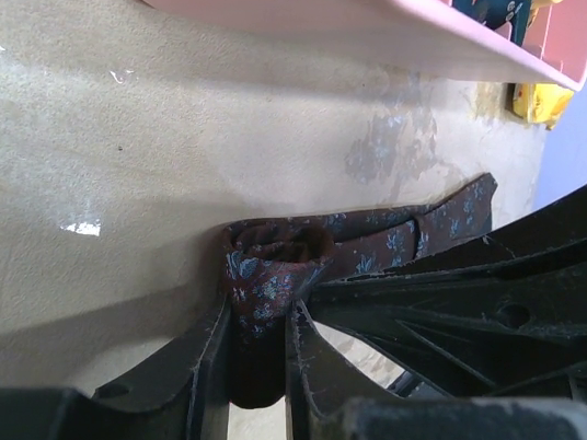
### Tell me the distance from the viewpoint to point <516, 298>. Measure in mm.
137 millimetres.

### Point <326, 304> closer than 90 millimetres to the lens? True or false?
False.

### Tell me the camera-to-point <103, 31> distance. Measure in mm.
119 millimetres.

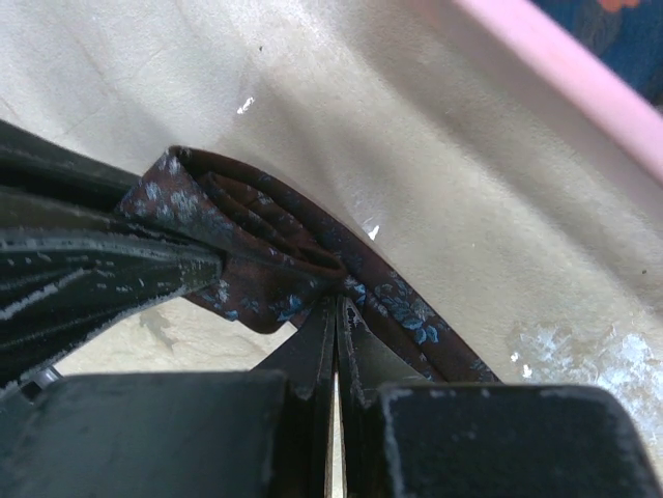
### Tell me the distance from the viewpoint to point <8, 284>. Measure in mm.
79 millimetres.

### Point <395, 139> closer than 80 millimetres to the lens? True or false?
False.

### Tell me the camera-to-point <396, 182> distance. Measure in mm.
141 millimetres.

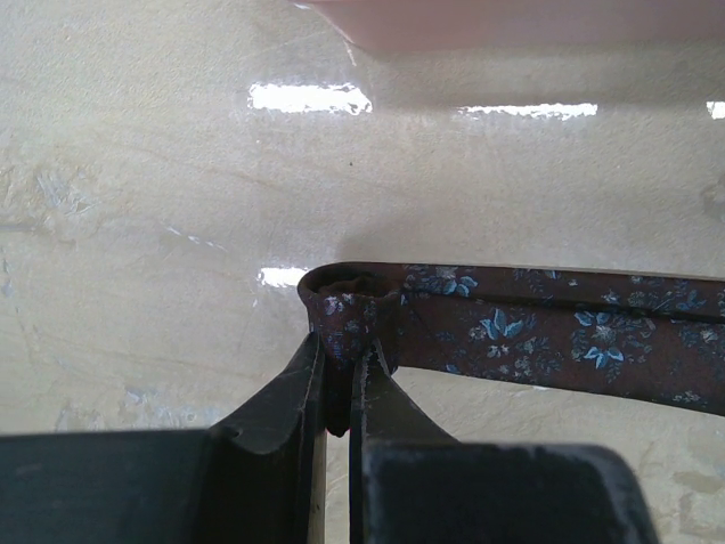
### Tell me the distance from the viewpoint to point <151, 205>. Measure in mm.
196 millimetres.

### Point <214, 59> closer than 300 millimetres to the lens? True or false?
True.

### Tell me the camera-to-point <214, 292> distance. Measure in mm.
200 millimetres.

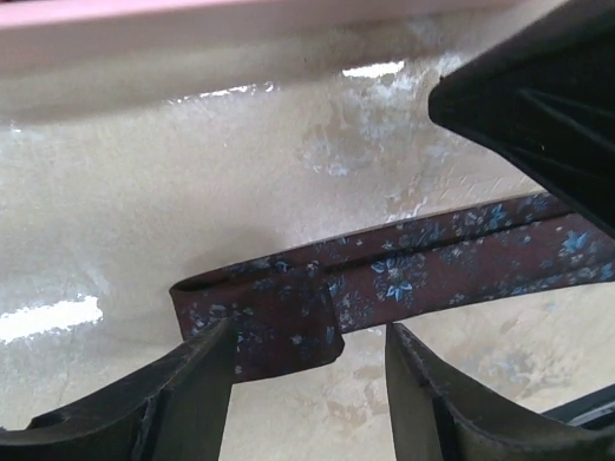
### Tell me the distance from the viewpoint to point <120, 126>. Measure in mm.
193 millimetres.

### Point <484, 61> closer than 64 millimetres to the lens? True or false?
False.

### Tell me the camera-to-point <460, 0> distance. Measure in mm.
196 millimetres.

